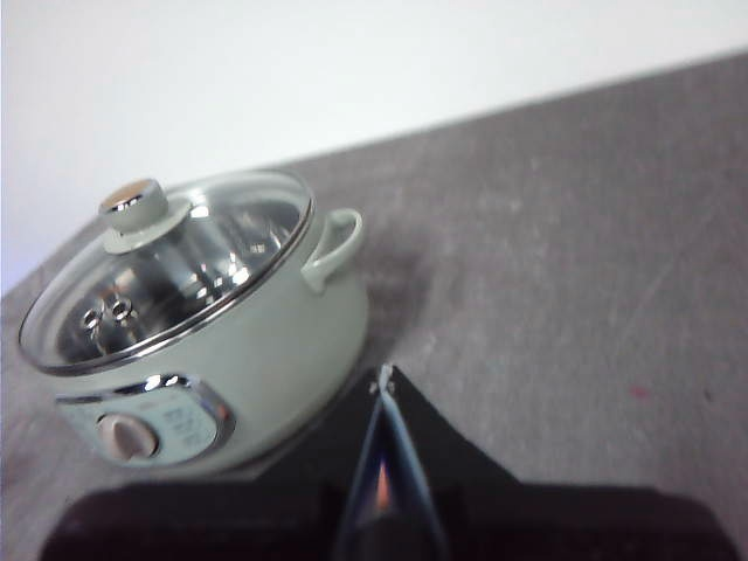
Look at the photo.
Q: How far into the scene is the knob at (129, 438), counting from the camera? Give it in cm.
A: around 33.2 cm
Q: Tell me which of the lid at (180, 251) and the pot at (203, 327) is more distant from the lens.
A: the lid
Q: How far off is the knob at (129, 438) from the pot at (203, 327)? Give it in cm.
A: around 8.9 cm
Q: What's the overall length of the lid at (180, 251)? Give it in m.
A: around 0.230 m
